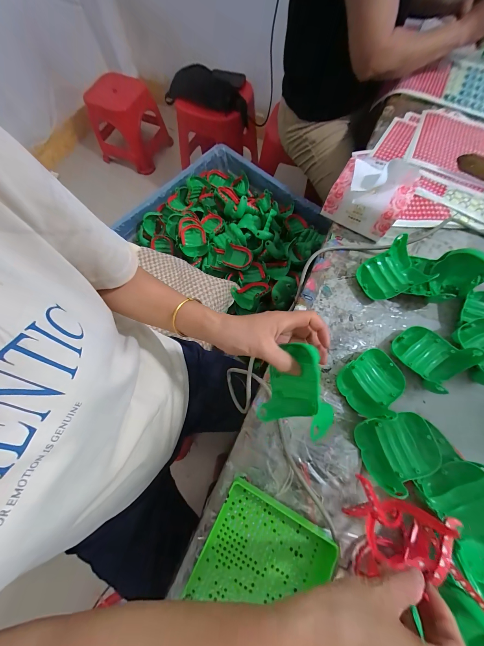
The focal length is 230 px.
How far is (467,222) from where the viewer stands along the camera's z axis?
44.3 cm

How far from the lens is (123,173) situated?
1.471 metres

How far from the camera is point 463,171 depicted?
1.476 ft

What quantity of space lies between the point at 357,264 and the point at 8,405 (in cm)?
50.2

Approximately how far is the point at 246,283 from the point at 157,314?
1.303 ft

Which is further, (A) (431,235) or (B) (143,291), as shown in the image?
(A) (431,235)

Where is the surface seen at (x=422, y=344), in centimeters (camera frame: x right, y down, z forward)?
(29.5, 3.5, 37.5)

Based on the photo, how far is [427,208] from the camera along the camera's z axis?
459 mm

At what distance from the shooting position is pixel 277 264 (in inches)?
28.76

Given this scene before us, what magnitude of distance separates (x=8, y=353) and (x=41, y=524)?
0.457 ft

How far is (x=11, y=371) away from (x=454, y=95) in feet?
2.957

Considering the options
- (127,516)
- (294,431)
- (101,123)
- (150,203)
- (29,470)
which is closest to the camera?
(29,470)

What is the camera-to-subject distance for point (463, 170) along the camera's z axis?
449mm

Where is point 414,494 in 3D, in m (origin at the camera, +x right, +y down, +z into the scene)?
(0.231, 0.230, 0.309)

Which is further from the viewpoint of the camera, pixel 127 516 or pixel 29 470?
pixel 127 516

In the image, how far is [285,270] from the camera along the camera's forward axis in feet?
2.319

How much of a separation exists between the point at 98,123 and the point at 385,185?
66.58 inches

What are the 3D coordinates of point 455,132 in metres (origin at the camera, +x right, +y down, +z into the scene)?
(0.463, -0.414, 0.498)

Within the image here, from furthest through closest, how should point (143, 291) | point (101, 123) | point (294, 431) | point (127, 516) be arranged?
point (101, 123) → point (127, 516) → point (294, 431) → point (143, 291)

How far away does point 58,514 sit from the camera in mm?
194

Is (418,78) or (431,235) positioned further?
(418,78)

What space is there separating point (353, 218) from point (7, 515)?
1.814ft

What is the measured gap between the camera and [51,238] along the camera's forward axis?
205 mm
